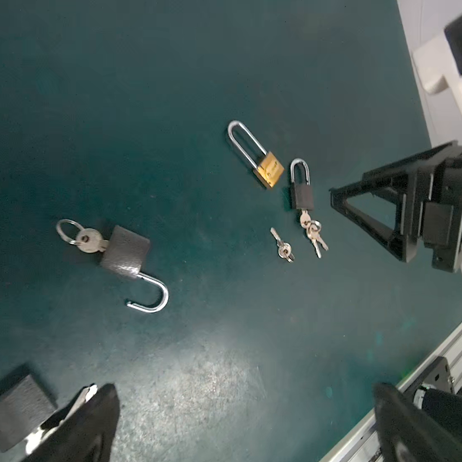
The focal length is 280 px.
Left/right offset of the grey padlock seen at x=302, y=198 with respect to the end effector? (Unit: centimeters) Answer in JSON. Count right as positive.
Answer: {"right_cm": 6.9}
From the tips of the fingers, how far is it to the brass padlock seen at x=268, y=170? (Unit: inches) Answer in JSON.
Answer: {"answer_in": 9.6}
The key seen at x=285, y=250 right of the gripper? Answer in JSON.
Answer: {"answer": true}
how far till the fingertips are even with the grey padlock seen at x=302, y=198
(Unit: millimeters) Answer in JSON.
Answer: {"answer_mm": 249}
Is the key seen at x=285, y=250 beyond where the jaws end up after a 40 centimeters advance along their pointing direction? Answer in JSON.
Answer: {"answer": false}
